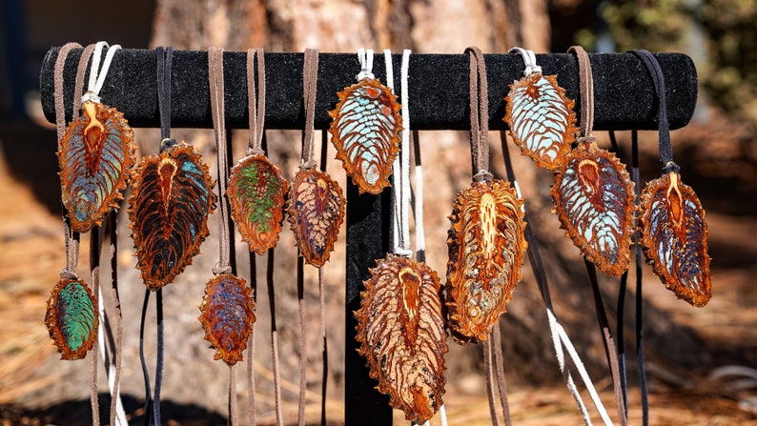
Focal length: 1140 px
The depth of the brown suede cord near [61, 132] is 51.8 centimetres.
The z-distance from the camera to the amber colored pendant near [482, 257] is 50.6 centimetres.
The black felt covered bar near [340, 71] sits 52.9 centimetres from the camera.
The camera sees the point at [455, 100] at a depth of 53.3 centimetres.
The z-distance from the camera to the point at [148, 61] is 52.6 centimetres.
